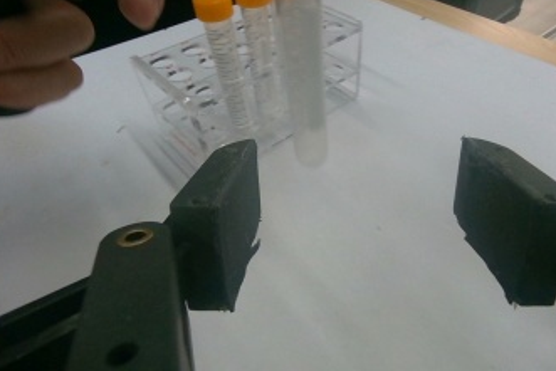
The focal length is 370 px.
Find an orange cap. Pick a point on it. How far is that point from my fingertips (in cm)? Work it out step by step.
Where the fingertips would meet: at (361, 190), depth ~ 11.2 cm
Orange cap: at (212, 4), depth ~ 19.8 cm
Ahead = object depth - fingertip depth = 19.8 - 11.2 = 8.6 cm
Right of the fingertips ~ -7.4 cm
Down from the fingertips ~ -9.6 cm
Total distance = sqrt(ahead**2 + right**2 + down**2) = sqrt(8.6**2 + (-7.4)**2 + (-9.6)**2) = 14.9 cm
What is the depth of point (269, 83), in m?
0.258
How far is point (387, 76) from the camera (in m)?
0.363
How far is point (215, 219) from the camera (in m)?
0.071
